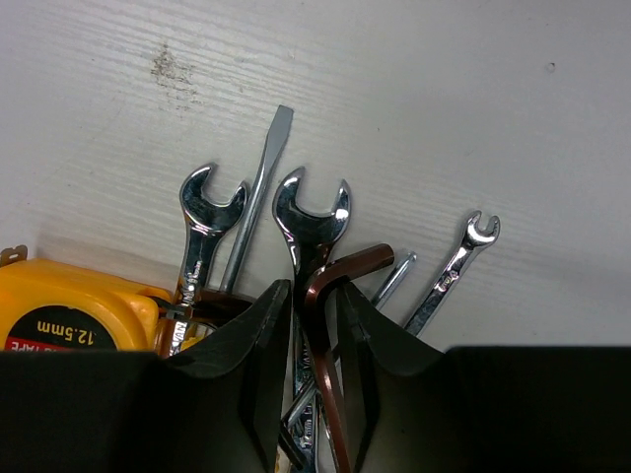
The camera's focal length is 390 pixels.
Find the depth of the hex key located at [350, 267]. Close to 14.2 cm.
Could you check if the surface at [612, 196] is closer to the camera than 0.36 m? Yes
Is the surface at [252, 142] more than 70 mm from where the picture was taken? Yes
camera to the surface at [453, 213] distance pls It's 15.1 cm away.
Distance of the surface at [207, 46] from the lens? 14.0 cm.
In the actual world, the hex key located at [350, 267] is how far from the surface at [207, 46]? Looks like 9.6 cm.
